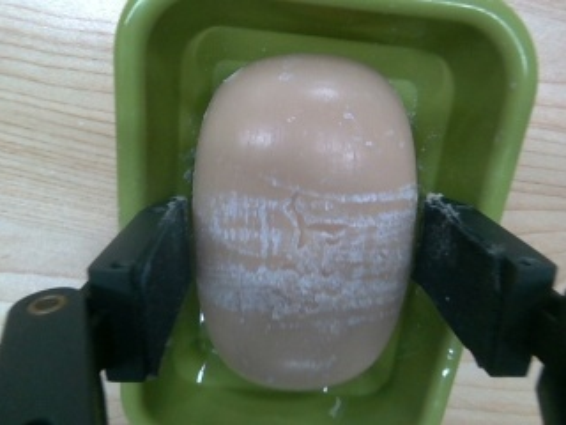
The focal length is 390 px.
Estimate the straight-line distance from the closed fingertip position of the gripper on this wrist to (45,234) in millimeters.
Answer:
86

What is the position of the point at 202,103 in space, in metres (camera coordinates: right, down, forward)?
(-0.020, -0.027, 0.094)

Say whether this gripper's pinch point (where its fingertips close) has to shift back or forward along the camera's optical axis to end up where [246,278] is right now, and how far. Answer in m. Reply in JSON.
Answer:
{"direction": "back", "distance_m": 0.033}

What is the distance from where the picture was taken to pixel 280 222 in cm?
7.5

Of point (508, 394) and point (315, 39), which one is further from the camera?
point (508, 394)

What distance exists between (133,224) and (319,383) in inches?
2.10

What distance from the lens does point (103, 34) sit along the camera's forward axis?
0.11 m

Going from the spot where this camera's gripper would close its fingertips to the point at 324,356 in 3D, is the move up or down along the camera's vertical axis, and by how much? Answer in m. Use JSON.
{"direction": "down", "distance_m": 0.025}

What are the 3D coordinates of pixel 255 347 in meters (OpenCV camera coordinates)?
(-0.006, 0.029, 0.083)

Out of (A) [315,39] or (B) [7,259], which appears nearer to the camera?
(A) [315,39]

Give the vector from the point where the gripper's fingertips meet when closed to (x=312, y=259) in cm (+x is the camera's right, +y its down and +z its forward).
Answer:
(-0.3, 0.3, -3.5)

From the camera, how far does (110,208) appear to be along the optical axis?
12.0 centimetres

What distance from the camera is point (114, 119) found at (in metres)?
0.11

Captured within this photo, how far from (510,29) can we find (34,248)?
0.15m

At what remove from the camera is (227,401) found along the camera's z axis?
0.12 meters

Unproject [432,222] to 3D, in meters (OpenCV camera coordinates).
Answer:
(0.034, 0.002, 0.089)

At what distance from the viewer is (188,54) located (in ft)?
0.28

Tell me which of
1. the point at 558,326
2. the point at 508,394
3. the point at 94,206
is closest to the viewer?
the point at 558,326

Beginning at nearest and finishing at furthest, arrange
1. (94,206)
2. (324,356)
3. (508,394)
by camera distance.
(324,356) → (94,206) → (508,394)

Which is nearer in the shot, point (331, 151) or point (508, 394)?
point (331, 151)

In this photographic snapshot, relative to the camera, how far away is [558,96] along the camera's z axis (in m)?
0.12

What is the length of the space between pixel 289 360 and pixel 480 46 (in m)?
0.09

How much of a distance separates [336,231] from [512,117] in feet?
0.18

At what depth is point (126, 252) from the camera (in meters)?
0.07

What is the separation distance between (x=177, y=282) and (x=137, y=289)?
0.064 ft

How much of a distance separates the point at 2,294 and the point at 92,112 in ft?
0.24

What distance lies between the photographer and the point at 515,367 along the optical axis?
0.236 ft
